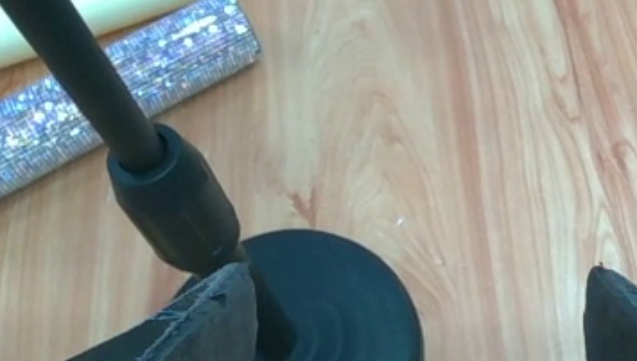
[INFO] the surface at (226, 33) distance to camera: 15 in
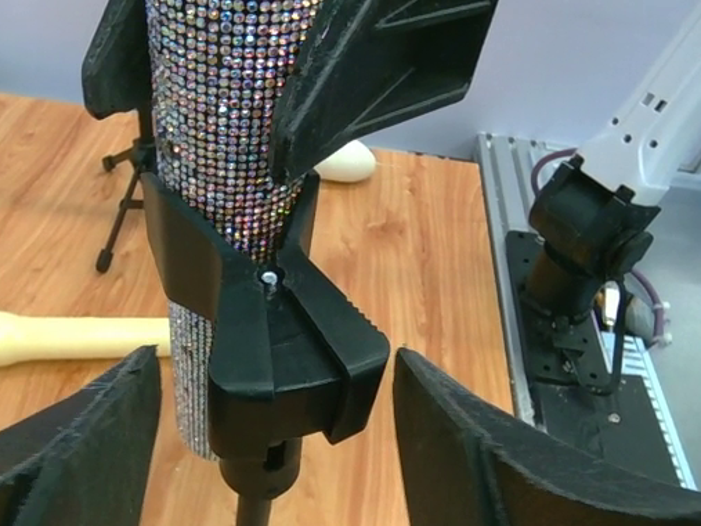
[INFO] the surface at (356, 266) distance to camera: 24 in
